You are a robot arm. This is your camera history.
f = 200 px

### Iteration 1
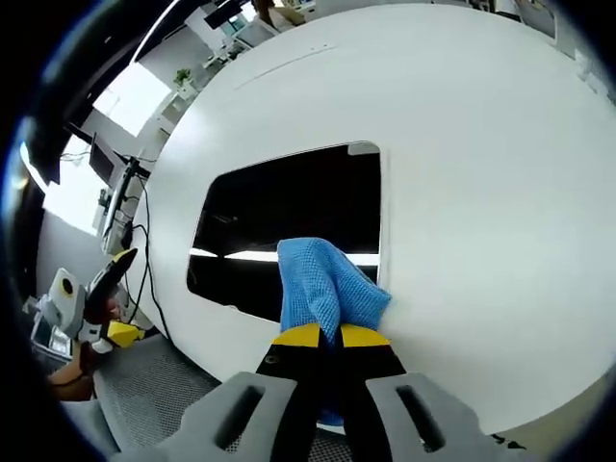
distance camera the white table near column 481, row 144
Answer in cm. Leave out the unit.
12.0

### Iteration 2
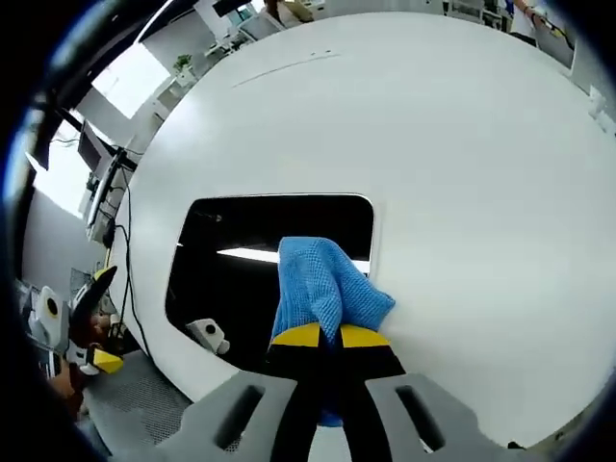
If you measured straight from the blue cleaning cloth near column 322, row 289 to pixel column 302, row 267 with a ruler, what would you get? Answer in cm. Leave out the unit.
1.9
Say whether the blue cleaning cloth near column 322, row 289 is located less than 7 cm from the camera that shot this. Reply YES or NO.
NO

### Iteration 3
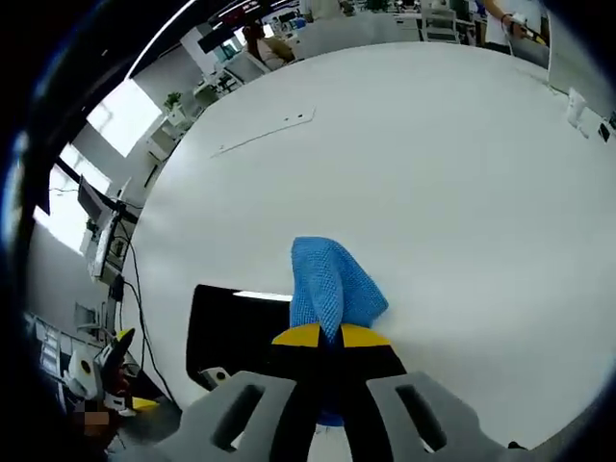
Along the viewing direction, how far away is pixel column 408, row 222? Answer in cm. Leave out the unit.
20.3
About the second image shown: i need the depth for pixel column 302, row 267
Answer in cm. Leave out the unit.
11.7
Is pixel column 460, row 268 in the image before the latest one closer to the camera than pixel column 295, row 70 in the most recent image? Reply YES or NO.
YES
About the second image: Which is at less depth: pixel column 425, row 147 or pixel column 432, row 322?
pixel column 432, row 322
